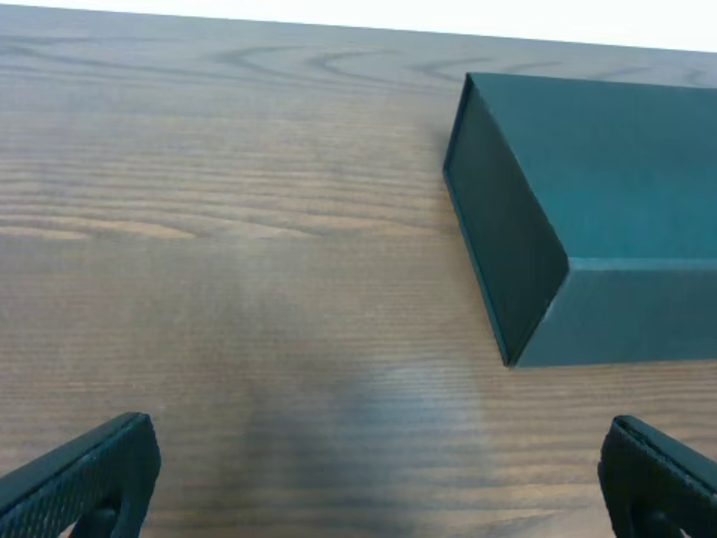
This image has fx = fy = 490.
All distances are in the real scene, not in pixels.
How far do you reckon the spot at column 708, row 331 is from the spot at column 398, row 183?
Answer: It's about 220 millimetres.
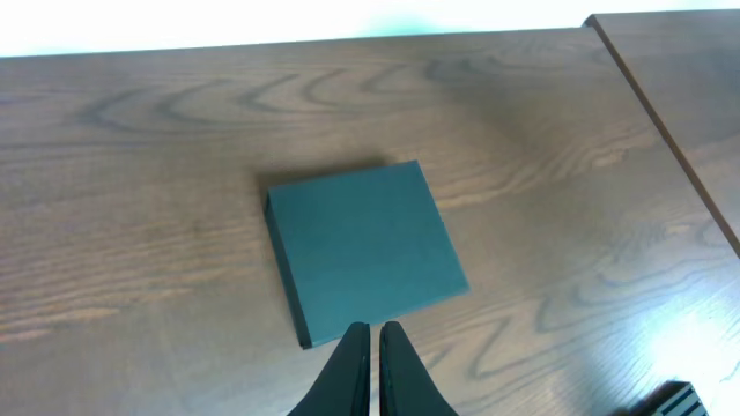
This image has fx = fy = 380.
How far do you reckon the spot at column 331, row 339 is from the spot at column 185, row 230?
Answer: It's about 230 millimetres.
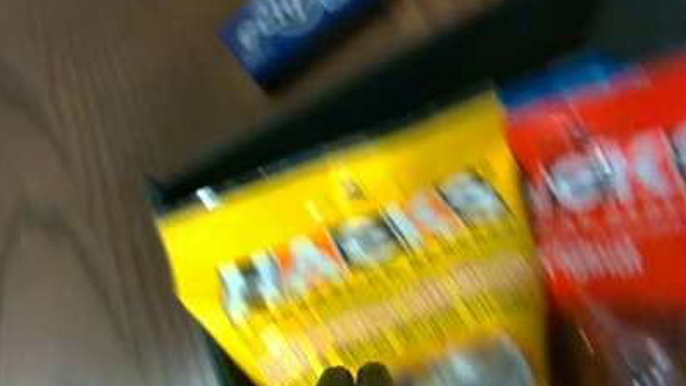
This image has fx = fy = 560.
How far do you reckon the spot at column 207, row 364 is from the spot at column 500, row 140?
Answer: It's about 162 millimetres.
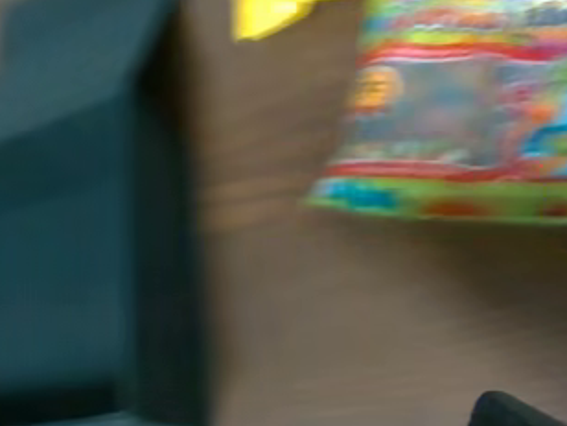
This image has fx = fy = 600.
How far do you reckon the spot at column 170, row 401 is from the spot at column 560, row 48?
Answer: It's about 260 millimetres.
